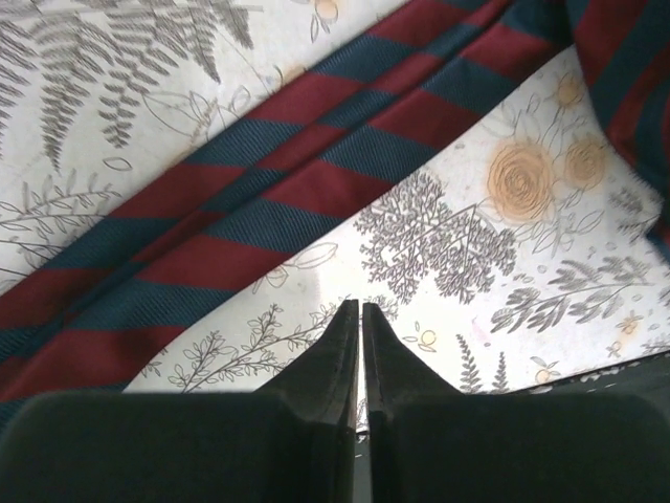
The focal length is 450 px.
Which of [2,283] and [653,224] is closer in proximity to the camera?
[2,283]

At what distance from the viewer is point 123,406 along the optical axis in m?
0.04

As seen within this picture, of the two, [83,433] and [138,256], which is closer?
[83,433]

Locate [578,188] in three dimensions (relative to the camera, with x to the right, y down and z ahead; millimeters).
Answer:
(129, -34, 228)

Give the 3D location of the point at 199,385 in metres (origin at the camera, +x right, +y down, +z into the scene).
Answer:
(-0.055, 0.055, 0.188)

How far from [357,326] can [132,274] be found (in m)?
0.10

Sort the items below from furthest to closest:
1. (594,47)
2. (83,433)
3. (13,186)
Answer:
(594,47), (13,186), (83,433)

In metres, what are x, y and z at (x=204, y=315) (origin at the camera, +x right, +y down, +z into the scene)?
(-0.052, 0.026, 0.187)

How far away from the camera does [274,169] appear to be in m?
0.19

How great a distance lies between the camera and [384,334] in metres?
0.11

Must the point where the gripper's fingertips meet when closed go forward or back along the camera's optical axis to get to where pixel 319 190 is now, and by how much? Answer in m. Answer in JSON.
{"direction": "forward", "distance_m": 0.038}

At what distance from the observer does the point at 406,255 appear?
0.21 metres

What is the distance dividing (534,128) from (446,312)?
103 mm

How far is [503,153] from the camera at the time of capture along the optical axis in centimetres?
21.6

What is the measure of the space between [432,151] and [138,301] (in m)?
0.14

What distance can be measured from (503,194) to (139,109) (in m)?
0.16

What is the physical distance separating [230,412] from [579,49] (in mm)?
239

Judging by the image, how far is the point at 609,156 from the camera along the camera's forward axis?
23.2 centimetres

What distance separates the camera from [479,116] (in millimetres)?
208

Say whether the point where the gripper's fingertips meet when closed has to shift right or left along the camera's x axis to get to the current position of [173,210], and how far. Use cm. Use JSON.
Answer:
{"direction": "left", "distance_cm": 7.2}

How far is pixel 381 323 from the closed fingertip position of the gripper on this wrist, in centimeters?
2.6

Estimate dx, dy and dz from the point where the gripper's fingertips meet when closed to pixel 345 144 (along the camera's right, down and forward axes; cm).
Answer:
(-0.5, -6.5, 3.8)

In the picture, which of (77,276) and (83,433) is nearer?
(83,433)

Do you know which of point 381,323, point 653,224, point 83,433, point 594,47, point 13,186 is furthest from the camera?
point 653,224

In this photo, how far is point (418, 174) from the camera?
0.675ft

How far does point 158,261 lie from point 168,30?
8.8 centimetres

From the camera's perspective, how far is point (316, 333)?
0.20m
